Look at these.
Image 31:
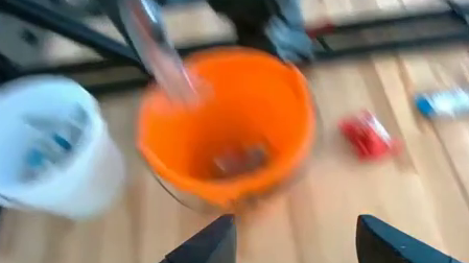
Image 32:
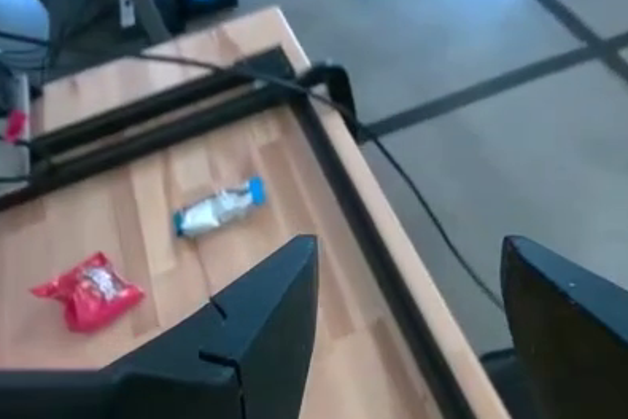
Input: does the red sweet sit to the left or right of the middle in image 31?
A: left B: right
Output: B
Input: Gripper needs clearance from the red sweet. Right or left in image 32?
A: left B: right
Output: B
